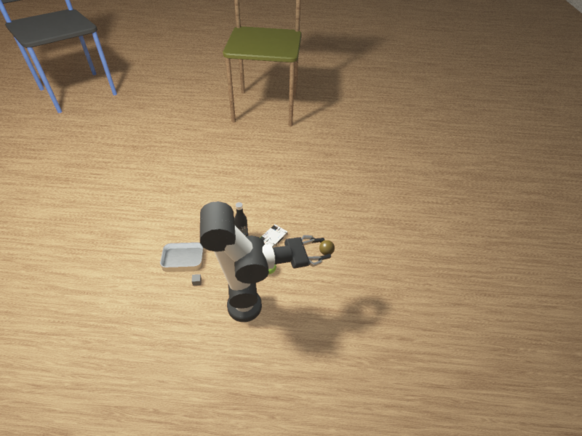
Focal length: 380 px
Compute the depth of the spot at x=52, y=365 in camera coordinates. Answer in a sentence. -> Along the camera's viewing axis, the spot at x=52, y=365 is 4.6 feet out.
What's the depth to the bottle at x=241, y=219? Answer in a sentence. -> The z-distance from the camera to the bottle at x=241, y=219 is 5.6 feet.
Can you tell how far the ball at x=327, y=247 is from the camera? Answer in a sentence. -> Relative to the camera, the ball at x=327, y=247 sits at a depth of 4.4 feet.
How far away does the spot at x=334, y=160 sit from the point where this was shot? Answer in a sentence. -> The spot at x=334, y=160 lies at roughly 7.4 feet from the camera.
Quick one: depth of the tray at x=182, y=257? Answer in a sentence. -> From the viewpoint of this photo, the tray at x=182, y=257 is 5.7 feet away.
